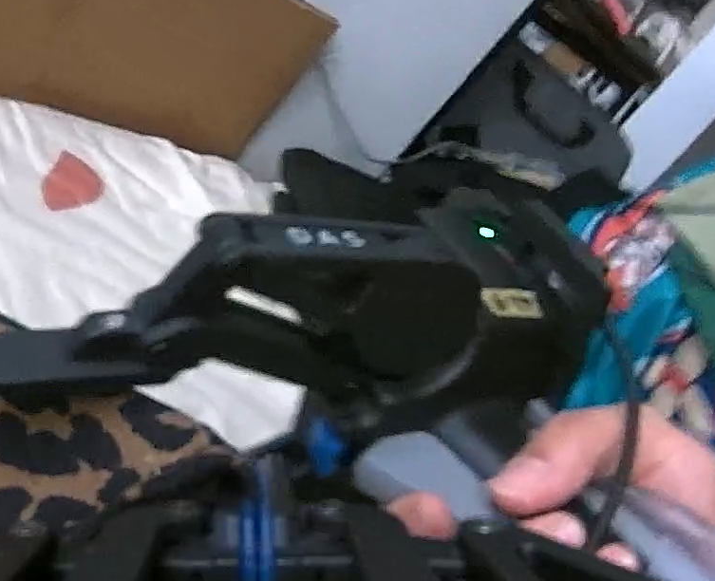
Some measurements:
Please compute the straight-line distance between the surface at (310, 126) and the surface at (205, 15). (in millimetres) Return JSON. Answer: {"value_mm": 187}
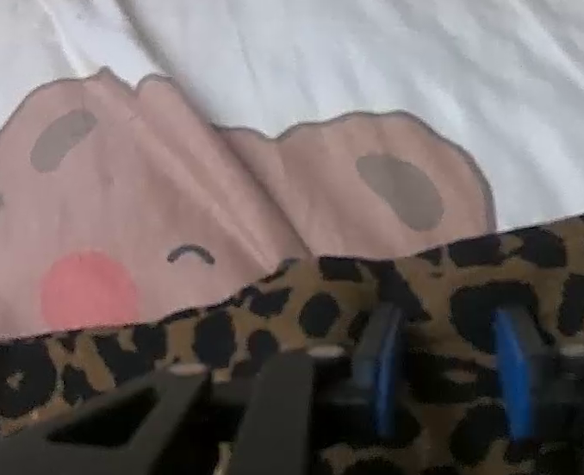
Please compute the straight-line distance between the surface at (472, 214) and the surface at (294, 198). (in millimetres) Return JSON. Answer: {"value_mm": 62}
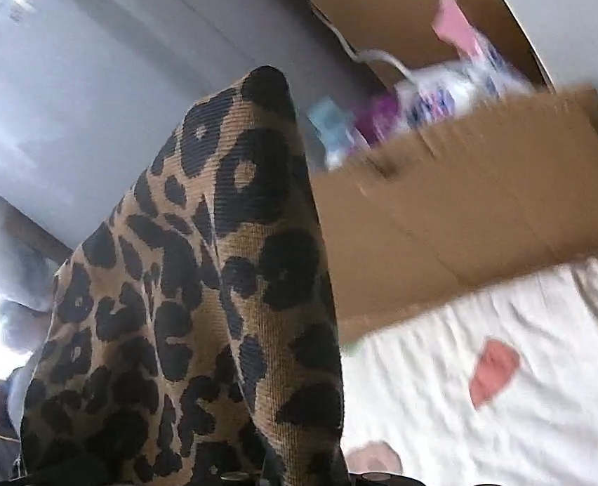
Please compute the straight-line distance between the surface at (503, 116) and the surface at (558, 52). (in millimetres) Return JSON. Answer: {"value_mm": 74}
